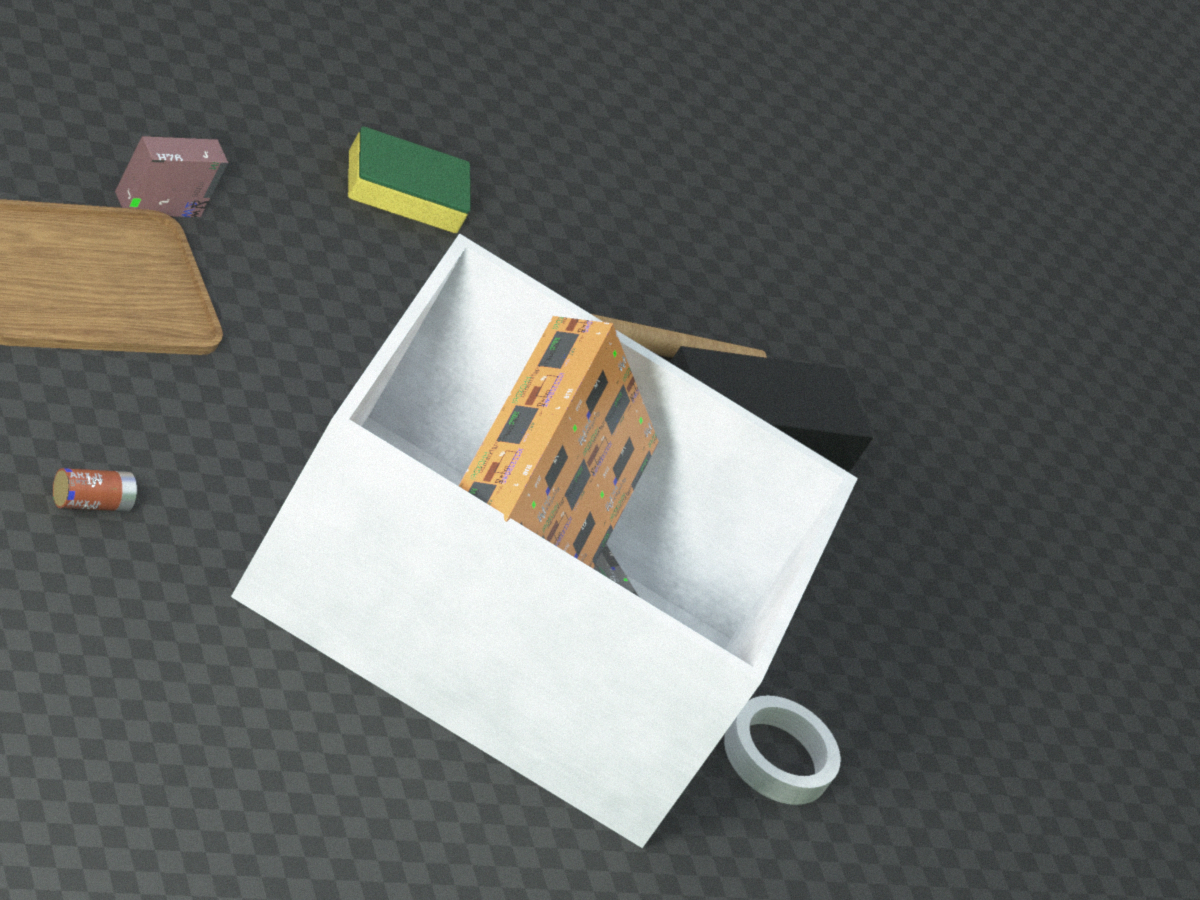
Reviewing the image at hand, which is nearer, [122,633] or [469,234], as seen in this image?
[122,633]

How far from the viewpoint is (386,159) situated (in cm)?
360.8

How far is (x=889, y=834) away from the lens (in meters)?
3.32

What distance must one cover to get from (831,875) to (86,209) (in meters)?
0.89

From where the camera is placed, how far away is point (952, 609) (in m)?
3.57

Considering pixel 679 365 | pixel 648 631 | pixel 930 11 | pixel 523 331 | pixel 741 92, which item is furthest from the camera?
pixel 930 11

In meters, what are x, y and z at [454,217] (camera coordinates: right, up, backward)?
(-0.138, 0.220, -3.615)

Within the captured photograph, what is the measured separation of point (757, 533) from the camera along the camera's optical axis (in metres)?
3.33

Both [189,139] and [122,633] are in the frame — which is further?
[189,139]

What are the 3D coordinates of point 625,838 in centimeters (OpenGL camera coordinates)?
(2.1, -32.3, -317.3)

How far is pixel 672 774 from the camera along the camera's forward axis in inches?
122.80

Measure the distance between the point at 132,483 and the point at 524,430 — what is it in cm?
33.4

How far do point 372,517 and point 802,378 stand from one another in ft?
2.17

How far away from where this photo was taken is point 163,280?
11.141 feet

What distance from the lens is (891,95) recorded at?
413.3 centimetres

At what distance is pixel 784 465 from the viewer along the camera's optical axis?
10.750ft

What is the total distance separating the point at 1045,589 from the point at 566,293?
53.9 centimetres
